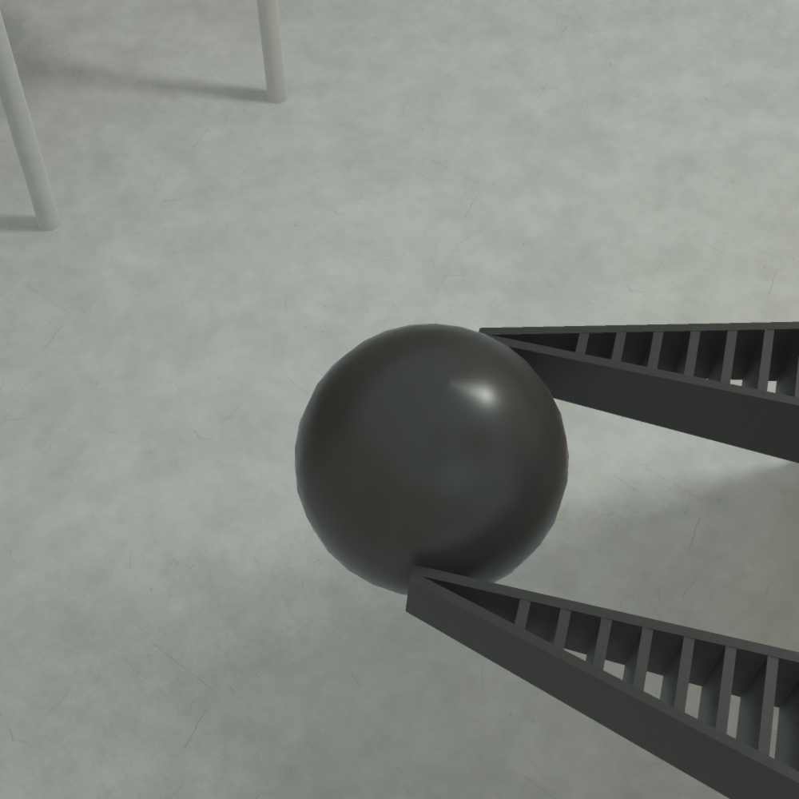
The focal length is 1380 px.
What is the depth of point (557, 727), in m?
1.329
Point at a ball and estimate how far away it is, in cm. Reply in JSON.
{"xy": [431, 456], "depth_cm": 30.3}
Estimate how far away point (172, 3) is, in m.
2.099
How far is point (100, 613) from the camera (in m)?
1.420
